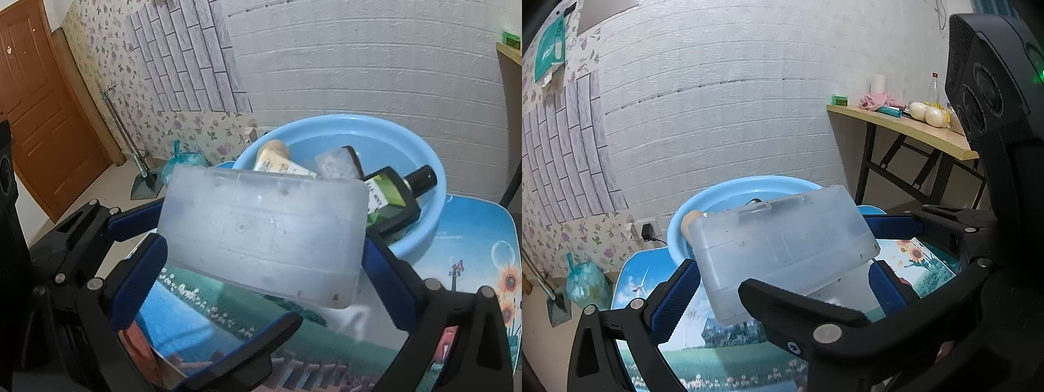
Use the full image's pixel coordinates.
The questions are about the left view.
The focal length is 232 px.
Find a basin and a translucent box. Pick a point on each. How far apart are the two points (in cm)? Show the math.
Basin: pixel (431, 173), depth ≈ 16.9 cm
Translucent box: pixel (262, 233), depth ≈ 10.5 cm
Difference in the image plane ≈ 15.5 cm
Depth difference = 16.9 - 10.5 = 6.4 cm
Total distance = sqrt(difference in the image plane^2 + depth difference^2) = sqrt(15.5^2 + 6.4^2) = 16.8 cm
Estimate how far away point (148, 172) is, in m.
1.445
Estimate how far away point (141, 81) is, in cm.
113.3
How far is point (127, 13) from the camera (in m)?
0.839
